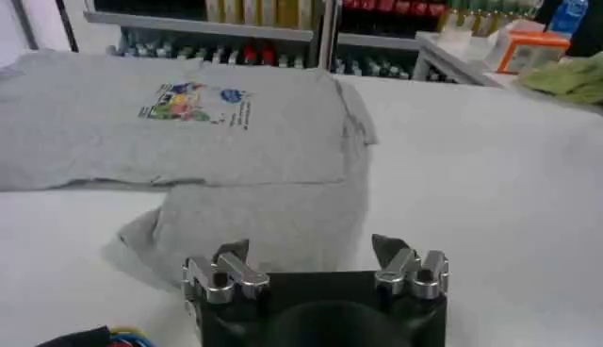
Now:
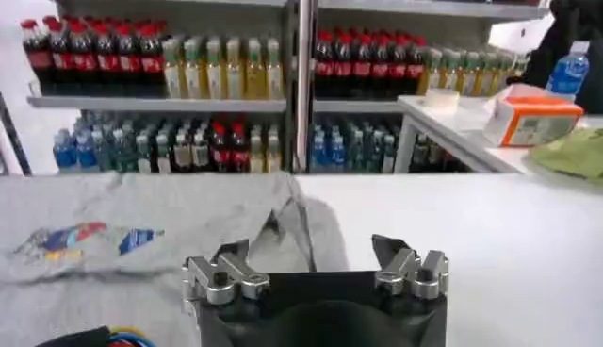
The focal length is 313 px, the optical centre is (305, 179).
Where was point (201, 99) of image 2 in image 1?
[236, 24]
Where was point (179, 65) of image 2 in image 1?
out of view
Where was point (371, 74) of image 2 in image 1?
[394, 11]
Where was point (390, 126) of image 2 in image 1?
[405, 65]
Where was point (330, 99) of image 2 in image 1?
[353, 33]
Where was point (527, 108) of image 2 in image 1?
[523, 39]
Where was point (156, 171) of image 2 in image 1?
hidden
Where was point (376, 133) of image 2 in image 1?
[392, 68]
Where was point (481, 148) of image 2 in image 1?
[480, 73]
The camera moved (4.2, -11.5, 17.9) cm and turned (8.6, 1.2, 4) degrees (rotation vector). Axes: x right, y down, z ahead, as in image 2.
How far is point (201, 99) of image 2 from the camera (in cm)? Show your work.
In image 1: (236, 24)
Lens distortion: small
With the camera's turn undone = (236, 24) rotated by (-8.6, -1.2, -4) degrees = (225, 83)
Parallax in x = 225 - 201 = 24 px
Pixels from centre = 225 - 305 = -80 px
Depth = (focal length × move right - pixels from centre × move ahead) / parallax = (313 × 4.2 - (-80) × 17.9) / 24 = (1314.6 - (-1432)) / 24 = 2746.6 / 24 = 114.4 cm
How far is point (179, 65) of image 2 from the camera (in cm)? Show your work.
In image 1: out of view, so can't triangulate
Estimated depth ≈ 109.4 cm
